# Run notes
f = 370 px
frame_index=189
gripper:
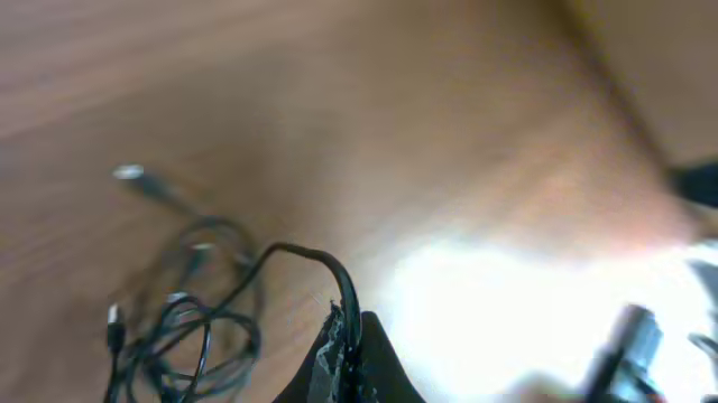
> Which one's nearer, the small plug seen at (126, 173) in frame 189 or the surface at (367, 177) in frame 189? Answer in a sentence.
That would be the small plug seen at (126, 173) in frame 189.
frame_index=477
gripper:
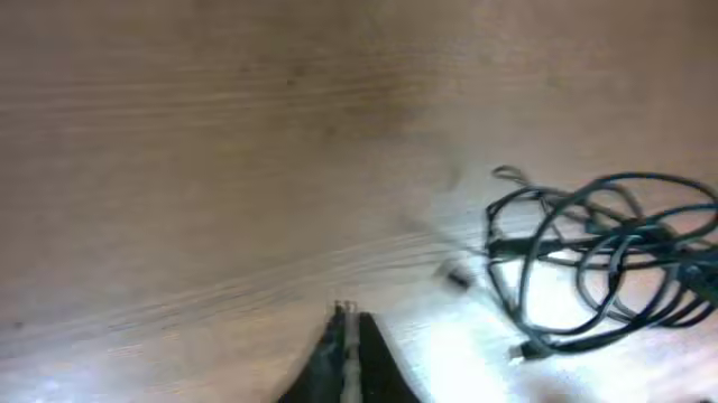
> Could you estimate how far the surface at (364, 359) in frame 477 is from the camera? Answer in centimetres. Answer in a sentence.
It's roughly 6.9 centimeters from the lens.
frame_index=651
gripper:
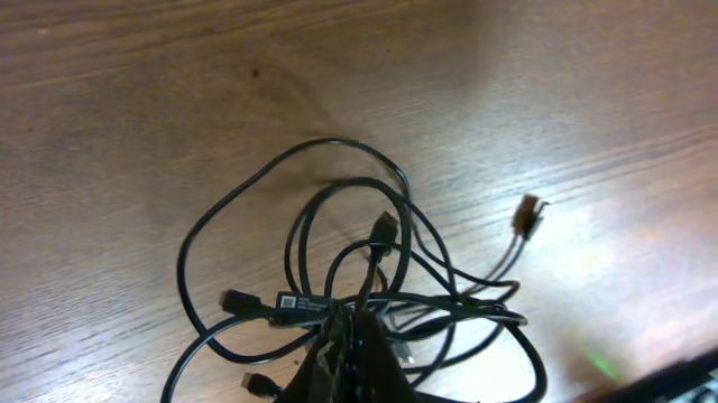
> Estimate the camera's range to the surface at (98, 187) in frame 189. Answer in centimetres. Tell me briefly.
About 29.6 centimeters.
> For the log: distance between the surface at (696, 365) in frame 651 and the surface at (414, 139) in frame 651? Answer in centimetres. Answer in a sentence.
It's about 54.5 centimeters.
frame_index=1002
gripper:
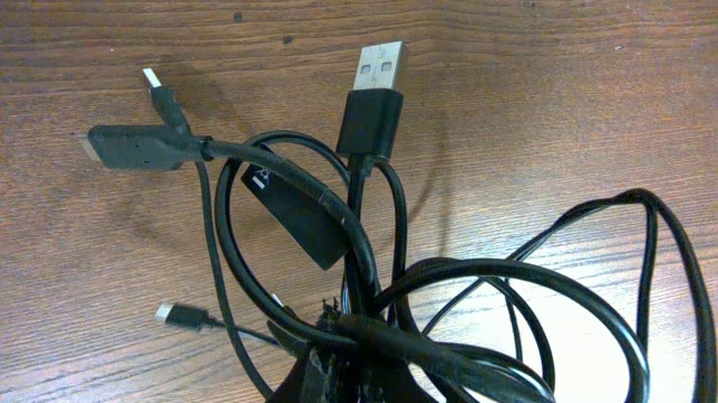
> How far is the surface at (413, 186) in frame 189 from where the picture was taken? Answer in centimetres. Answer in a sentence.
The depth is 43.6 centimeters.
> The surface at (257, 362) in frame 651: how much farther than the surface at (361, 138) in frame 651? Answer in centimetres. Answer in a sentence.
The surface at (257, 362) in frame 651 sits 4.0 centimeters further back.
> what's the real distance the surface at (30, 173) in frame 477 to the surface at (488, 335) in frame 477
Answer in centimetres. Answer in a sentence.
I'd say 45.3 centimeters.
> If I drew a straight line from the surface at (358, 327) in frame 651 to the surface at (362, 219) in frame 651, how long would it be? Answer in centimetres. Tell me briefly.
Straight line: 17.3 centimeters.
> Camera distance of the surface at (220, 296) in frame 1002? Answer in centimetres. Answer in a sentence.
That's 21.0 centimeters.
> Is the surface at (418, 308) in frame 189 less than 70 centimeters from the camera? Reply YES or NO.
YES
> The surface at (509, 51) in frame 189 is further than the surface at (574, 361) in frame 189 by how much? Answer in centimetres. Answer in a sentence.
My estimate is 10.9 centimeters.
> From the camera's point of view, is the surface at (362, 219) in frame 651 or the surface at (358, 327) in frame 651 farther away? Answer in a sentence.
The surface at (362, 219) in frame 651 is farther.
